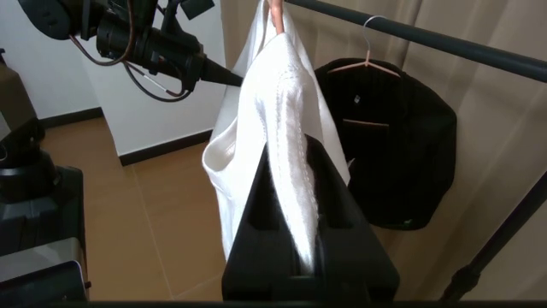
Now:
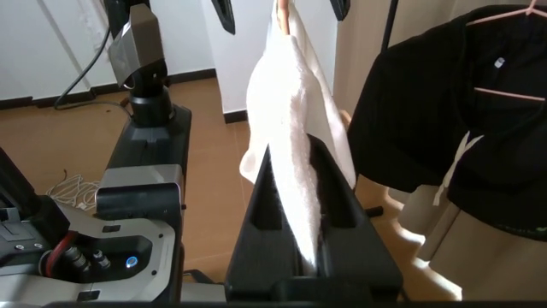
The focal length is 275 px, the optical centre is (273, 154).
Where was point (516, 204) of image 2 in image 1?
[388, 205]
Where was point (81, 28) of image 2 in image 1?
out of view
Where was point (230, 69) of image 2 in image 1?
[119, 109]
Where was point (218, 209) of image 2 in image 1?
[127, 264]
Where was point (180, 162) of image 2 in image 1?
[76, 235]
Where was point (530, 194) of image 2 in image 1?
[395, 195]
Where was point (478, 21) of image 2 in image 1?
[335, 70]
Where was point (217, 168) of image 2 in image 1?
[119, 219]
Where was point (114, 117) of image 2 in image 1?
out of view
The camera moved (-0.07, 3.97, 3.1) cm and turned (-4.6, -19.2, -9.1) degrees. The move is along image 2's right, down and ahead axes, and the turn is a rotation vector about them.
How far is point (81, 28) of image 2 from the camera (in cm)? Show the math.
Match in image 1: out of view, so can't triangulate
Estimated depth ≈ 208.9 cm
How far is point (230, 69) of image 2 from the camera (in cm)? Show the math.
Match in image 1: (119, 109)
Lens distortion: small
With the camera's turn undone = (119, 109) rotated by (4.6, 19.2, 9.1) degrees = (232, 77)
Disparity in y = 77 - 69 = 8 px, too small to triangulate
Estimated depth ≈ 180.2 cm
